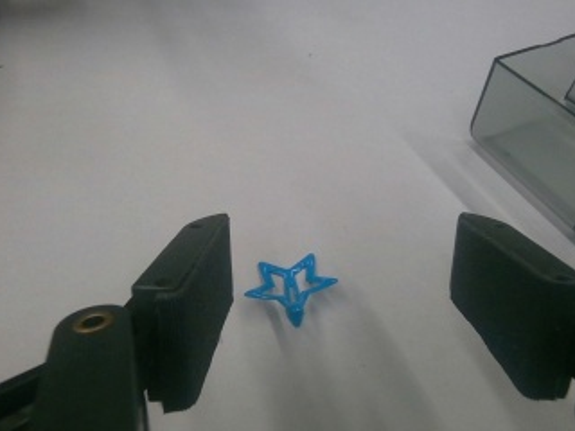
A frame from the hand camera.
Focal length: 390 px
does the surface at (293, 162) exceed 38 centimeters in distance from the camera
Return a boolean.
False
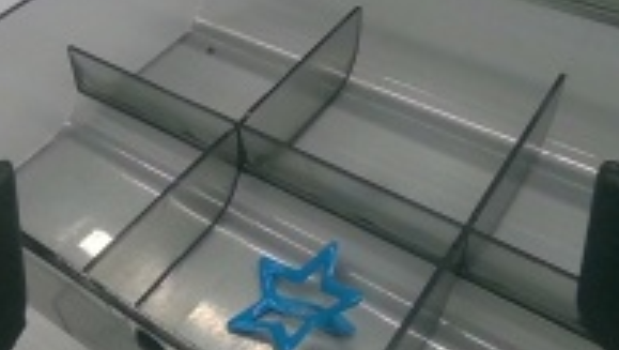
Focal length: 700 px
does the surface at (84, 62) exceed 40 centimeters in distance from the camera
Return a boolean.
False
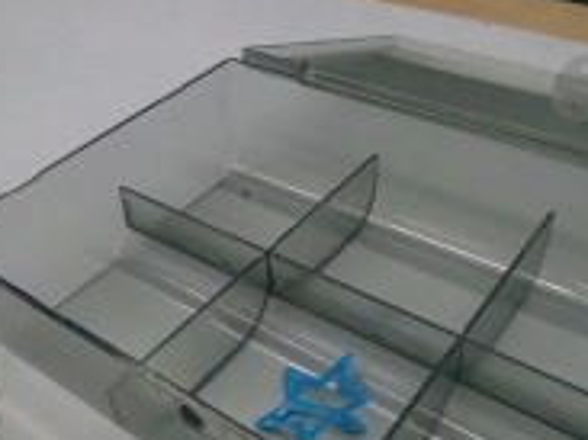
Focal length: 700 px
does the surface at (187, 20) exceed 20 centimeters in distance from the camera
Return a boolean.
True
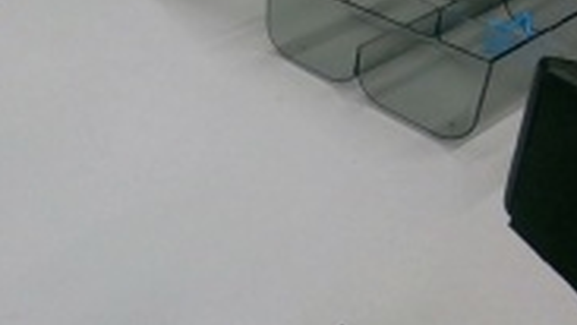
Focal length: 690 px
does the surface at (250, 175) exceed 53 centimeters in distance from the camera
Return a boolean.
False
